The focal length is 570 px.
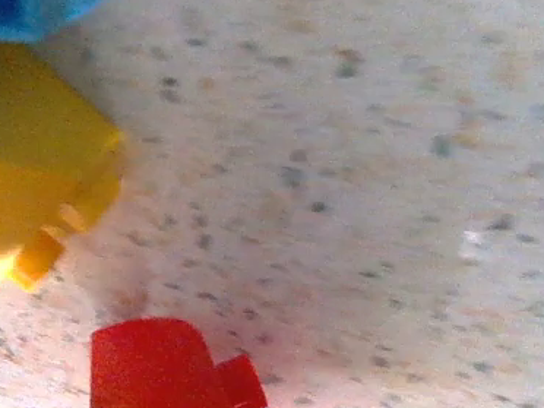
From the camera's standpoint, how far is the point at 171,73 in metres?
0.08

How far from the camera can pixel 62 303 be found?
0.10 m

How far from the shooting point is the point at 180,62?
78 mm

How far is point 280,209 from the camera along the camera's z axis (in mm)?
88

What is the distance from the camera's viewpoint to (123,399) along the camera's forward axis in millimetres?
76

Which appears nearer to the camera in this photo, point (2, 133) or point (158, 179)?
point (2, 133)

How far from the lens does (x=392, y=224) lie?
87 millimetres

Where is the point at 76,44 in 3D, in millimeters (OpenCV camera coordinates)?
(-27, -22, 78)

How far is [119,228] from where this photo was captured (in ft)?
0.30

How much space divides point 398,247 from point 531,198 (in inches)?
0.76

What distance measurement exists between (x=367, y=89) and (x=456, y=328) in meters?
0.04

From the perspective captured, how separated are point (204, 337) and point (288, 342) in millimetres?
15

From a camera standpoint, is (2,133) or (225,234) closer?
(2,133)

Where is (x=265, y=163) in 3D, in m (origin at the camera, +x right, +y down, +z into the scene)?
(-0.001, -0.006, 0.084)

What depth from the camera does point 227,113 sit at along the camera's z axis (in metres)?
0.08

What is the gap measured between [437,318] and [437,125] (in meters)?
0.03

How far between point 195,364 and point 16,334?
0.04m

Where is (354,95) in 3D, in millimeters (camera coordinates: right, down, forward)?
(11, -14, 78)

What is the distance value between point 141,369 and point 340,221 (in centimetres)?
3.7

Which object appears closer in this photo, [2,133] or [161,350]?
[2,133]

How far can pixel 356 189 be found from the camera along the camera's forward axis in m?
0.09
